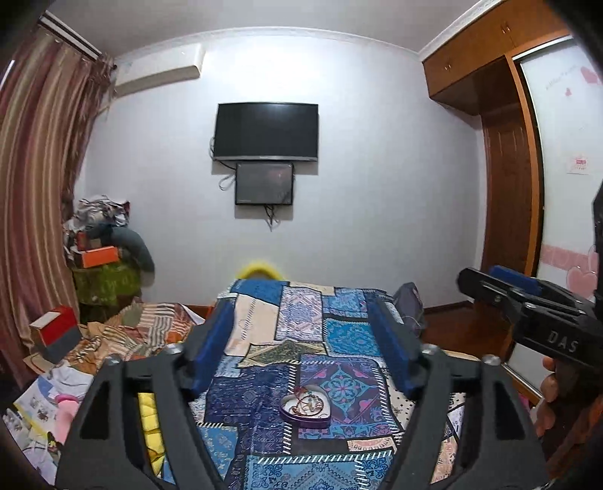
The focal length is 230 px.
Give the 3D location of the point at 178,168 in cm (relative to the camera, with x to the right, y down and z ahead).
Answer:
(-92.2, -55.2, 148.3)

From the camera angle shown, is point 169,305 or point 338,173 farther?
point 338,173

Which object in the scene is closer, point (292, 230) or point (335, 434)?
point (335, 434)

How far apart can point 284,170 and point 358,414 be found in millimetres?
1432

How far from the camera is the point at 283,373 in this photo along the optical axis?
471 mm

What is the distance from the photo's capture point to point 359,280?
1773 mm

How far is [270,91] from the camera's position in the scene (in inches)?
57.75

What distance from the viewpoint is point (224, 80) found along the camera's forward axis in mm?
1407

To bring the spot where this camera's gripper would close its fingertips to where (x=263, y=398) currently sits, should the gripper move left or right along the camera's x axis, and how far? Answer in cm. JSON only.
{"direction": "left", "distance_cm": 7.8}

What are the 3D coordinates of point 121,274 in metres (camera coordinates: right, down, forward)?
(-1.274, 0.224, 1.258)

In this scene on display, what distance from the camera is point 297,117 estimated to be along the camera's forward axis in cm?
145.9

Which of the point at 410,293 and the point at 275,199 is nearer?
the point at 275,199

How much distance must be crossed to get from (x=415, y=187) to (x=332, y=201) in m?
0.723

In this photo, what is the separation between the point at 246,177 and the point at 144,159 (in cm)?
89.8

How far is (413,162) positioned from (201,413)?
79.47 inches

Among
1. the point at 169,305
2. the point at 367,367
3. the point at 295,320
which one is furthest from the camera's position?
the point at 169,305

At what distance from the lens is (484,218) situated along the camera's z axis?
175.9 centimetres

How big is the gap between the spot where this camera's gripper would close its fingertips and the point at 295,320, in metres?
0.747

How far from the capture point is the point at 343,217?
1677mm

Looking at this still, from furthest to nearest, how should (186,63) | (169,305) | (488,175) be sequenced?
(488,175)
(186,63)
(169,305)

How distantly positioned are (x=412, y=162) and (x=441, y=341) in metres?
1.464

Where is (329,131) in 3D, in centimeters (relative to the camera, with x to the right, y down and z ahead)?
(19.7, -82.4, 156.6)

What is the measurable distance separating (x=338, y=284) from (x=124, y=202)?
1784mm

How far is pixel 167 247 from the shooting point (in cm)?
155.8

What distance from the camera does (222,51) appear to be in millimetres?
1349

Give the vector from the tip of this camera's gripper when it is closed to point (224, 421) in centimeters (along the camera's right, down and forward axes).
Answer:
(-15.6, 32.6, 21.3)

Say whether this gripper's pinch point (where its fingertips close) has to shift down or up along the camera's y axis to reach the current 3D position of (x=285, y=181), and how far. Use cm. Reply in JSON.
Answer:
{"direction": "up", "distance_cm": 44.7}
